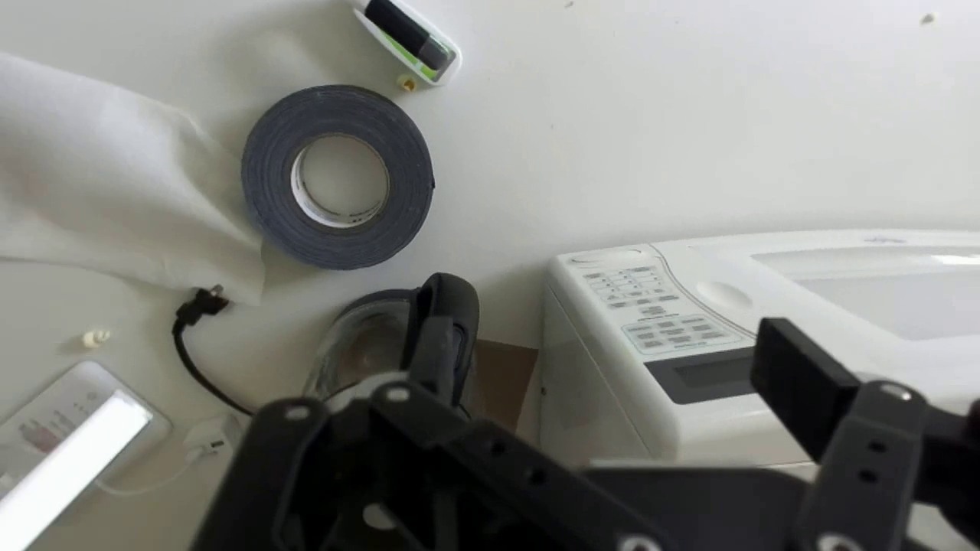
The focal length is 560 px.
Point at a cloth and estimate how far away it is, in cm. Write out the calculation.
Location: (124, 203)
Opposite edges: (111, 273), (145, 97)
Span in the image = √((145 - 111)² + (273 - 97)²) = 179 px
Real span ≈ 15.7 cm
Distance from the camera = focal length × real span / span in the image = 560 × 15.7 / 179 = 49.1 cm
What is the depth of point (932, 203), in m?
0.585
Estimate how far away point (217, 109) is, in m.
0.472
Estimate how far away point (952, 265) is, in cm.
51.1
